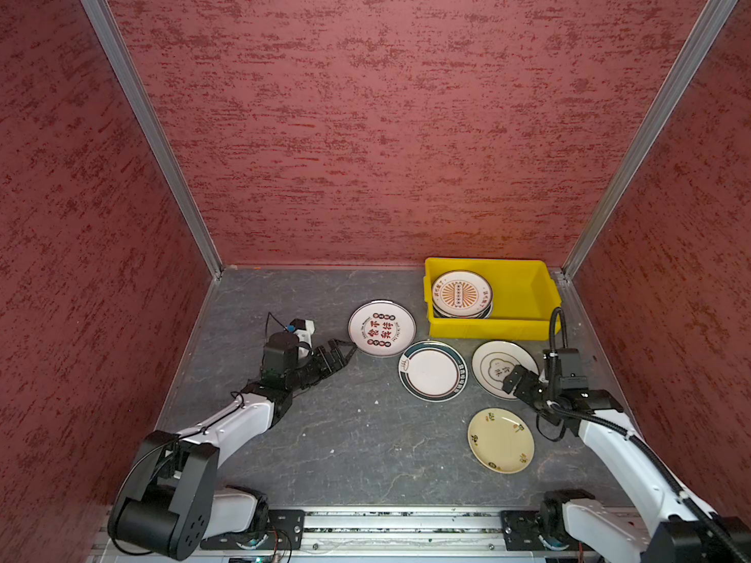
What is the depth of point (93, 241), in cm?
73.3
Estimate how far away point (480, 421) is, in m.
0.901
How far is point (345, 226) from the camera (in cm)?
114.8
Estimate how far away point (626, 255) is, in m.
1.021
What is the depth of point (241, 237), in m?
1.186
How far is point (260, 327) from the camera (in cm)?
109.0
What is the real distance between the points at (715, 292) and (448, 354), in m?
0.584
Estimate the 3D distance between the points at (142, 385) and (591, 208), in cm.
131.8
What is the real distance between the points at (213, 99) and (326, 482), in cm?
91.8
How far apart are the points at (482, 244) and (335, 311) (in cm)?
52.5
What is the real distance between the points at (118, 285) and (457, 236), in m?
0.918
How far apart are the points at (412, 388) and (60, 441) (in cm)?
72.0
